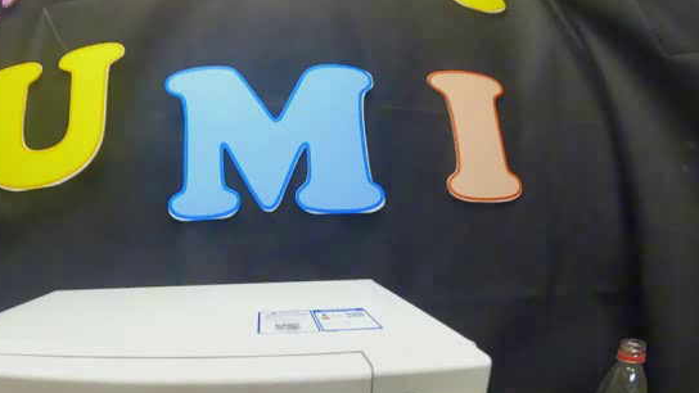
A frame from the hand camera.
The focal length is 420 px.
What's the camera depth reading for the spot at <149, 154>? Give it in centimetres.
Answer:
62.2 centimeters from the camera.
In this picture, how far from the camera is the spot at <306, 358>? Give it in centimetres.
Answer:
About 19.9 centimeters from the camera.
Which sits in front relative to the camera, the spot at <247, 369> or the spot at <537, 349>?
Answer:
The spot at <247, 369>.
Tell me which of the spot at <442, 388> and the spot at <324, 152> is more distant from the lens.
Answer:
The spot at <324, 152>, I'd say.
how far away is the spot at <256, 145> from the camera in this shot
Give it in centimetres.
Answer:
It's roughly 65.4 centimeters from the lens.
